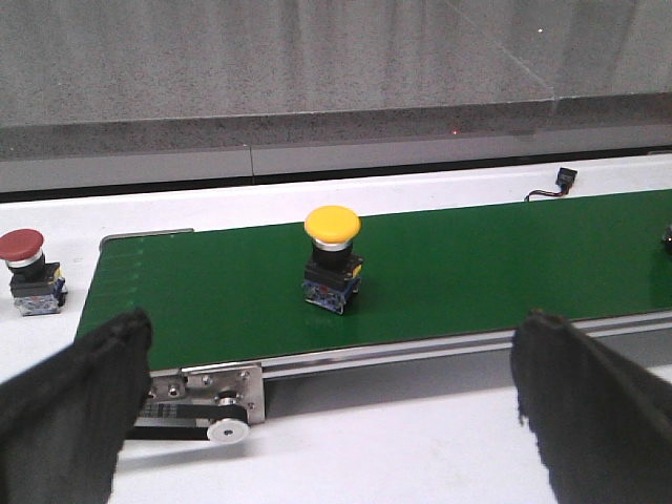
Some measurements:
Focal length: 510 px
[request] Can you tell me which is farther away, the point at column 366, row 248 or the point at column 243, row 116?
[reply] the point at column 243, row 116
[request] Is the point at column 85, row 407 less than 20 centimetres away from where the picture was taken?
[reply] yes
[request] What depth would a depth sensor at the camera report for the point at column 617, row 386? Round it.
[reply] approx. 7 centimetres
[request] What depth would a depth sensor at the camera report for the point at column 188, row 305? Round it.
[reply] approx. 39 centimetres
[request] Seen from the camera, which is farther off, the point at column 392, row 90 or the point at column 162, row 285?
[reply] the point at column 392, row 90
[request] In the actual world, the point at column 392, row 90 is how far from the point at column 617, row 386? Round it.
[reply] approx. 60 centimetres
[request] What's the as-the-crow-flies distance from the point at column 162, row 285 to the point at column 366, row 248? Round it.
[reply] approx. 17 centimetres
